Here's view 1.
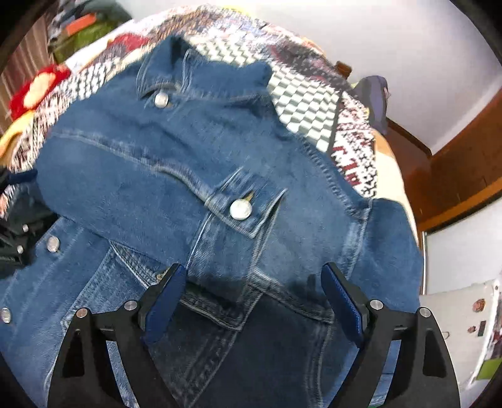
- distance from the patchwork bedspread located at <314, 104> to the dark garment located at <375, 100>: 1174mm
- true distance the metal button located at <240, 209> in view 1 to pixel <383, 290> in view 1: 140mm
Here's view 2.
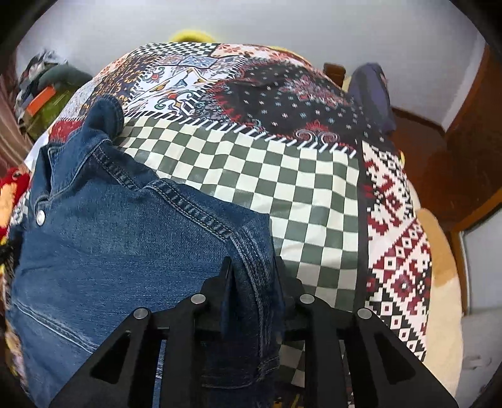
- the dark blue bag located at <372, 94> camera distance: 809mm
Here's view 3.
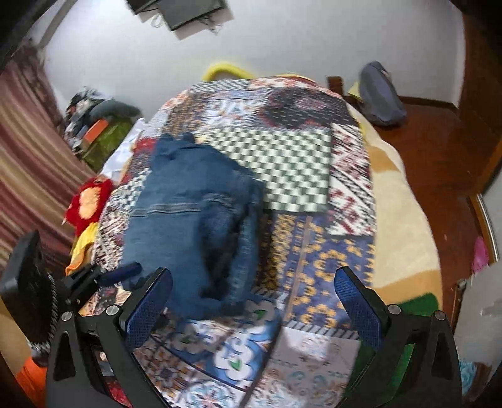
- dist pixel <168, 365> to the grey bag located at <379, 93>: 1550mm
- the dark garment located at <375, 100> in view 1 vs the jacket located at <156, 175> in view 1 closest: The jacket
